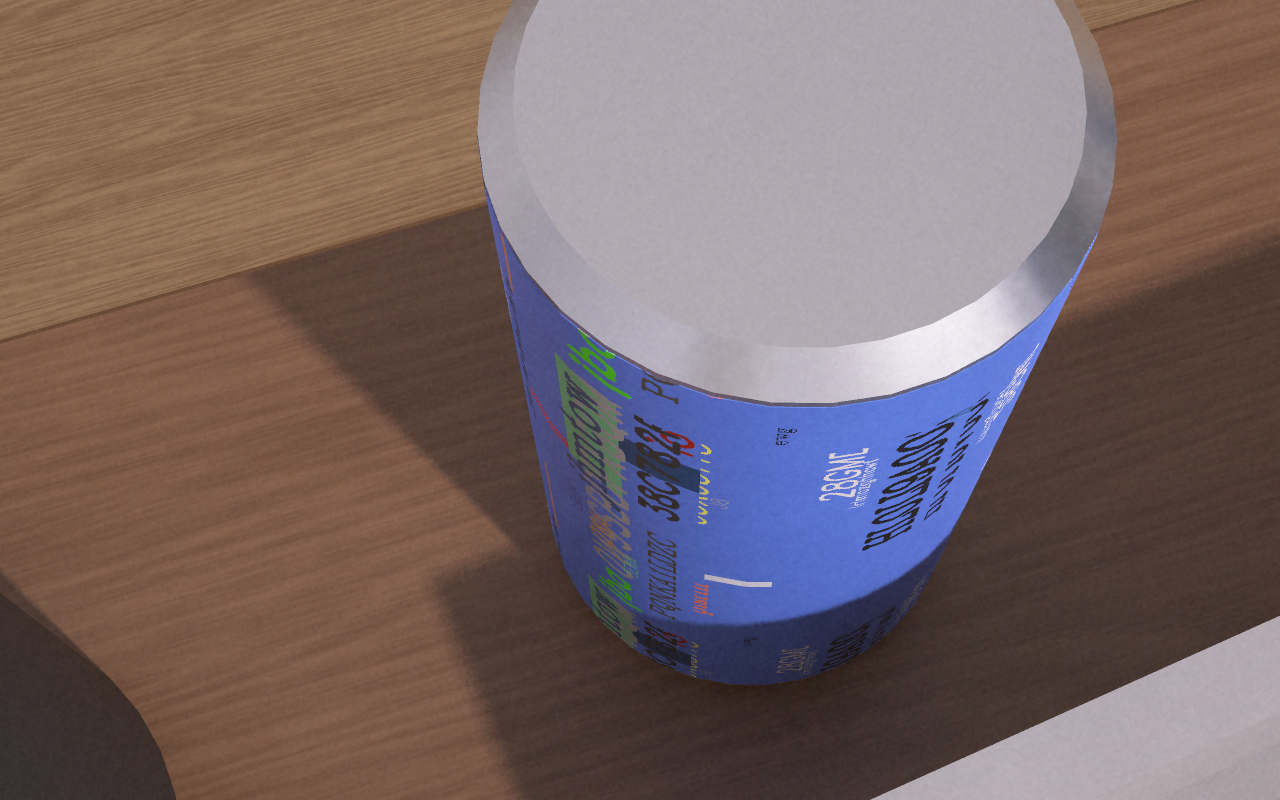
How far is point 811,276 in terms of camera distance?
15.9 cm

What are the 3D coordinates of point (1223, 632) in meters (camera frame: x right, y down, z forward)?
(0.095, 0.038, 0.269)

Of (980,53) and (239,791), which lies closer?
(980,53)

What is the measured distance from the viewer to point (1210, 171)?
0.303m

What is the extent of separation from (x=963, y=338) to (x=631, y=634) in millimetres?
112

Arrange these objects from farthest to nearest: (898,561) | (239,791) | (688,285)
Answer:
(239,791) → (898,561) → (688,285)

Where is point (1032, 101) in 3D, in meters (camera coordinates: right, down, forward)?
(0.040, -0.030, 0.167)

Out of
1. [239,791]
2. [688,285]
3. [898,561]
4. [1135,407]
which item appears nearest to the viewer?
[688,285]

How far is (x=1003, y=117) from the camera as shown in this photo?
0.166 metres

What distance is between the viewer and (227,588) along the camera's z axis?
0.275 meters

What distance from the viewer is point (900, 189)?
0.163 metres

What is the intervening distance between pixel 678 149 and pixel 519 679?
5.00 inches

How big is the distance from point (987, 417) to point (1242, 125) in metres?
0.154

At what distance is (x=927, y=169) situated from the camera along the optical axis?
0.164 meters

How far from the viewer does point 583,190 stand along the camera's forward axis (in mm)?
163

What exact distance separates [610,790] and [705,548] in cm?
7.4

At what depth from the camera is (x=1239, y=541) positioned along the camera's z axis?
0.275m

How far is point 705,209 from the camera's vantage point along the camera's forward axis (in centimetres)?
16.2

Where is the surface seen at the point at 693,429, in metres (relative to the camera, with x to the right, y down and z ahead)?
(0.005, 0.003, 0.169)

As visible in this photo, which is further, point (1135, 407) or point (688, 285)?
point (1135, 407)

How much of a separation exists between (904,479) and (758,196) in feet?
0.132
